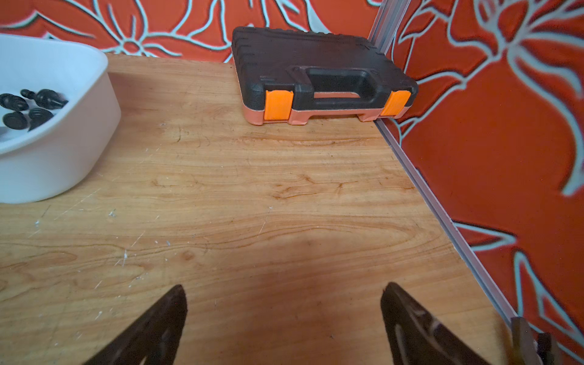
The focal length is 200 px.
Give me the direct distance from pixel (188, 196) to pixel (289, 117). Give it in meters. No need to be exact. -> 0.16
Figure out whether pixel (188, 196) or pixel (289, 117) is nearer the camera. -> pixel (188, 196)
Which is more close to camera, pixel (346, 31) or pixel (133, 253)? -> pixel (133, 253)
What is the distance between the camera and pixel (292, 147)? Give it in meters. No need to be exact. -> 0.27
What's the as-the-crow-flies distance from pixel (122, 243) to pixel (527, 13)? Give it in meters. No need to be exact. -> 0.45
